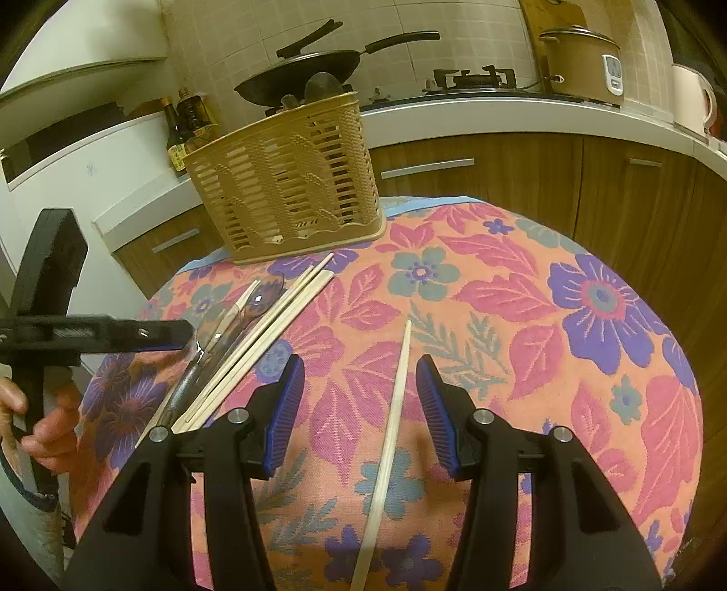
Input: Which is nearest the camera out of the stray chopstick seen at <395, 410> and the surface at <545, 177>? Answer in JSON.
Output: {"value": "stray chopstick seen at <395, 410>"}
Input: distance from the stray chopstick seen at <395, 410> to the surface at <432, 388> (cm)? Answer in JSON.
Output: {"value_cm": 5.8}
Input: Do you think the surface at <201, 124> or the surface at <364, 415> is closer to the camera? Answer in JSON.
Output: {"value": "surface at <364, 415>"}
Input: i need the depth for the surface at <432, 388>
(in cm) Answer in JSON.
Output: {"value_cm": 9.6}
Input: Looking at this photo, would you say the surface at <508, 157> is nearer to the camera than the surface at <544, 407>? Answer in JSON.
Output: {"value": false}
Input: distance from camera to the surface at <362, 533> (cm)? Answer in JSON.
Output: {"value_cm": 9.8}
Input: Please estimate how far the surface at <508, 157> lies from the surface at <364, 415>. (in cm) Answer in JSON.
Output: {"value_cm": 42.2}
Input: Roughly how far is the surface at <544, 407> from the surface at <201, 124> in the actual scene (cm)? Answer in JSON.
Output: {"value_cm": 103.0}
